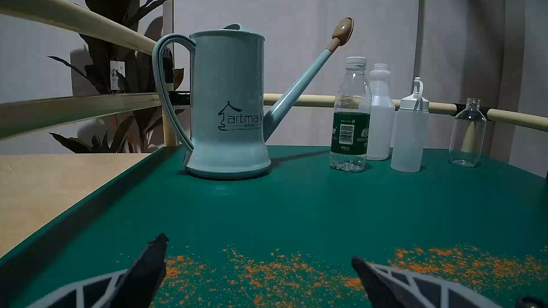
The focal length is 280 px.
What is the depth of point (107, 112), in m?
0.342
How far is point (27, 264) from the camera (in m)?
0.193
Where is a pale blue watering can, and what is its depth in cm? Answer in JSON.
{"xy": [230, 127], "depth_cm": 40.1}
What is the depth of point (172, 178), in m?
0.416
